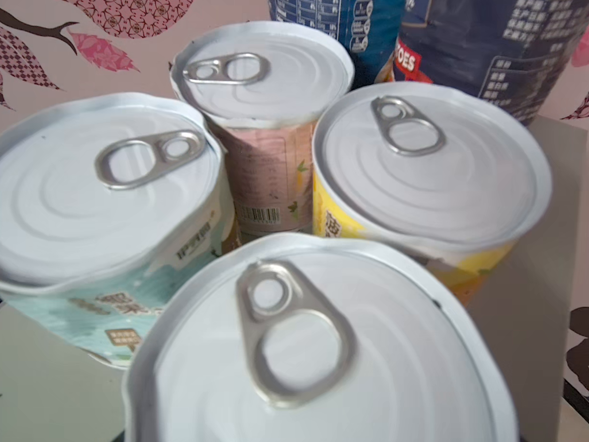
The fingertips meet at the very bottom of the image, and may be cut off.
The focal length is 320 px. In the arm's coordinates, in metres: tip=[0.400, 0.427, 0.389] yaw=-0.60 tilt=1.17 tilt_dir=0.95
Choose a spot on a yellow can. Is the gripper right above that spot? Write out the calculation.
Yellow can: at (429, 180)
Spot straight below the gripper: (309, 419)
Offset right in the picture ≈ 0.035 m
Offset up in the picture ≈ 0.055 m
Picture right, in the arm's axes = (cos(yaw), sin(yaw)) = (cos(-0.60), sin(-0.60)) = (0.825, -0.565)
Picture up, in the arm's axes = (-sin(yaw), cos(yaw)) = (0.565, 0.825)
Move = offset right × picture right + offset up × picture up = 0.035 × (0.825, -0.565) + 0.055 × (0.565, 0.825) = (0.060, 0.026) m
Goal = tip + move = (0.400, 0.427) + (0.060, 0.026) = (0.460, 0.453) m
Distance to move = √(0.060² + 0.026²) = 0.065 m
Lined up (within 0.02 m)? 0.065 ≥ 0.02, so no
